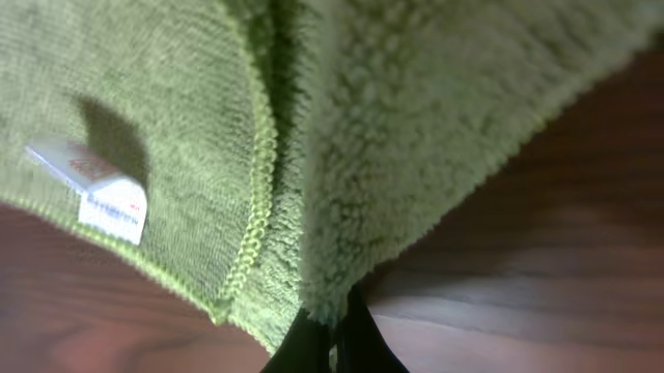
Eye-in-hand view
Prompt: Which sits closer to the camera, point (26, 280) or point (55, 246), in this frame? Tell me briefly.
Response: Looks like point (55, 246).

Prompt: Which sits closer to the camera, point (284, 200) or point (23, 197), in this frame? Tell me briefly.
Response: Looks like point (284, 200).

Prompt: Which sits closer to the camera, point (199, 312) or point (208, 190), in this frame? Tell me briefly.
Response: Looks like point (208, 190).

Prompt: Estimate how far from the lens point (100, 222) is. Tell me briefly.
Response: 122 mm from the camera.

Prompt: What is the true 3D distance from point (55, 246) to point (100, 222)? Tell me briefly.
Response: About 45 mm apart.

Prompt: Now find how far point (23, 197) is from point (208, 190). Tell me briefly.
Response: Looks like 93 mm.

